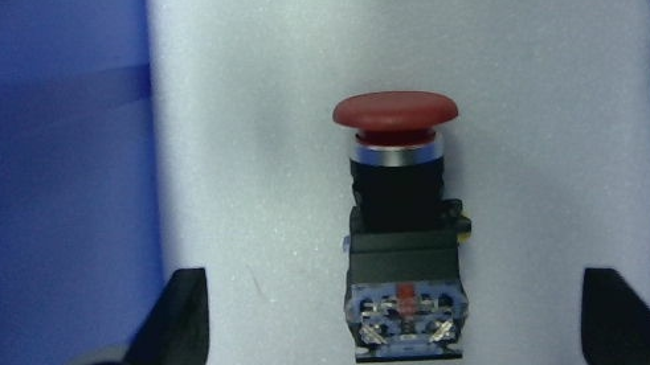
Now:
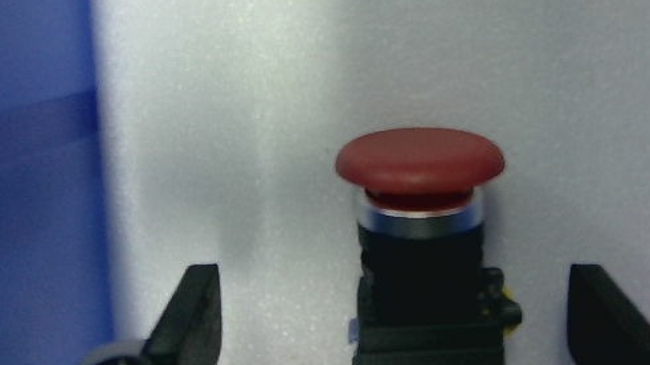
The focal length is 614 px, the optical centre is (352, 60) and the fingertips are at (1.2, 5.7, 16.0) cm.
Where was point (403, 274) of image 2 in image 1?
[382, 195]
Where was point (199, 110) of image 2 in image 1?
[228, 78]
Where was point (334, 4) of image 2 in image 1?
out of view
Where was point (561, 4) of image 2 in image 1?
out of view
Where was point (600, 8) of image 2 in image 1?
out of view
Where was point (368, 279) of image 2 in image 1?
[358, 202]
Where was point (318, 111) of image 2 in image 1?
[320, 79]
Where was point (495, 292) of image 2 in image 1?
[454, 214]
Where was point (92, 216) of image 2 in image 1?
[146, 160]
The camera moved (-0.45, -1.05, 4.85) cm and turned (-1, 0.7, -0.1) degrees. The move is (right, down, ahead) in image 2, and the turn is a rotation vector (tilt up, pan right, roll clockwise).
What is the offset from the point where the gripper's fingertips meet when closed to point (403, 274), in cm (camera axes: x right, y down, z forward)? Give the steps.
Match in image 1: (382, 195)
Lens distortion: small
Corrected for the turn = (382, 195) rotated by (1, -0.7, 0.1) degrees = (374, 184)
Shift in y = 184 - 274 = -90 px
Pixels from centre = 184 - 60 = 124 px
Depth = (focal length · move down - pixels from centre · move ahead) / shift = (614 · (-1.05) - 124 · 4.85) / (-90) = (-644.7 - 601.4) / (-90) = -1246.1 / (-90) = 13.8 cm
Right of the camera = (x - centre x) · depth / focal length = (403 - 352) · 13.8 / 614 = 1.1 cm
Down from the camera = (y - centre y) · depth / focal length = (274 - 60) · 13.8 / 614 = 4.8 cm
Offset = (right, down, depth) - fingertips = (1.1, 4.8, 13.8) - (1.2, 5.7, 16.0) = (-0.1, -0.9, -2.2) cm
Between the fingers? maybe
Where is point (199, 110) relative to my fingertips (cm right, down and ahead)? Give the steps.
Match in image 1: (228, 78)
Lens distortion: small
Corrected for the turn = (228, 78) rotated by (1, -0.7, 0.1) degrees = (220, 67)
Shift in y = 67 - 110 = -43 px
Pixels from centre = 67 - 60 = 7 px
Depth = (focal length · move down - pixels from centre · move ahead) / shift = (614 · (-1.05) - 7 · 4.85) / (-43) = (-644.7 - 33.95) / (-43) = -678.65 / (-43) = 15.8 cm
Right of the camera = (x - centre x) · depth / focal length = (199 - 352) · 15.8 / 614 = -3.9 cm
Down from the camera = (y - centre y) · depth / focal length = (110 - 60) · 15.8 / 614 = 1.3 cm
Offset = (right, down, depth) - fingertips = (-3.9, 1.3, 15.8) - (1.2, 5.7, 16.0) = (-5.1, -4.4, -0.2) cm
Between the fingers? no
